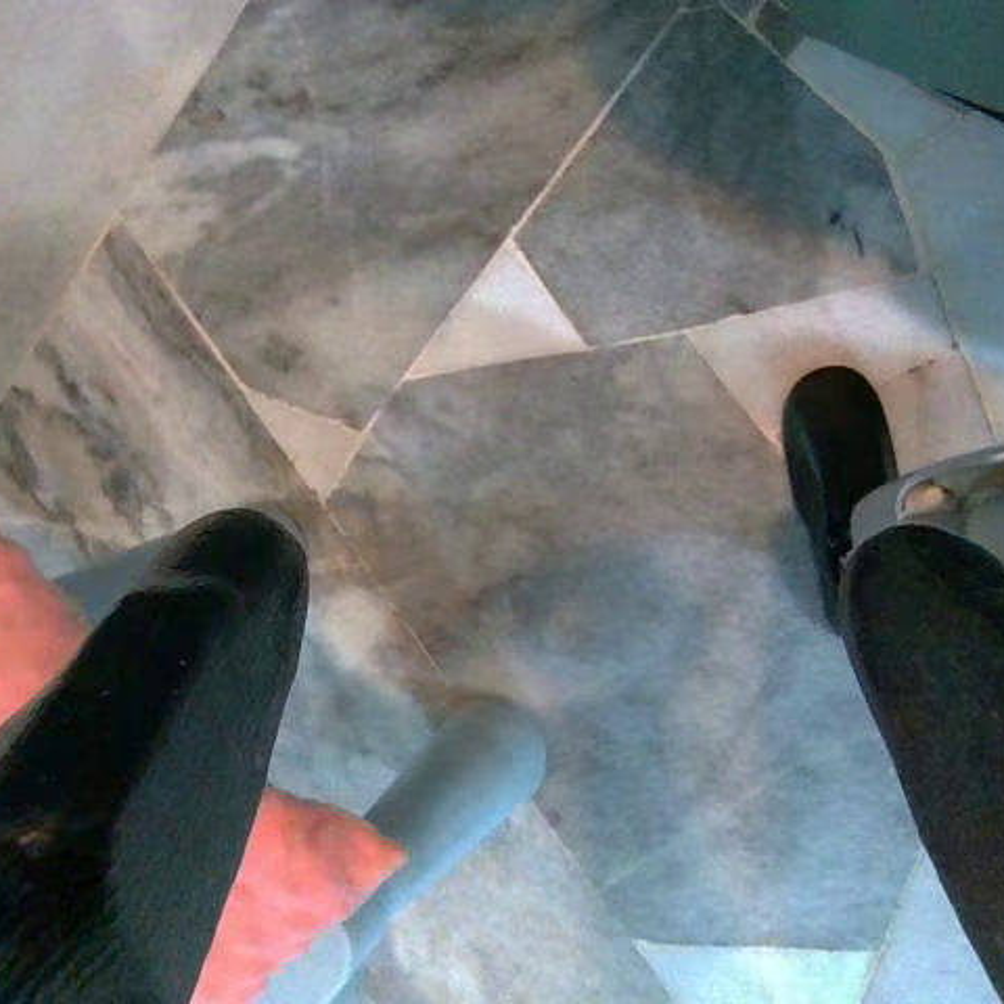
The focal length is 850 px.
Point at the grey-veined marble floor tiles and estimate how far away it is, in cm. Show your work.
Position in the image: (534, 419)
Endpoints: (513, 362), (719, 942)
Span in pixels = √((719 - 513)² + (942 - 362)²) = 615 px
Actual span ≈ 47.9 cm
Distance = focal length × actual span / span in pixels = 850 × 47.9 / 615 = 66.2 cm
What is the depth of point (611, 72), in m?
0.63
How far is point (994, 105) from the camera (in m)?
0.49
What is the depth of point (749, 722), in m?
0.64
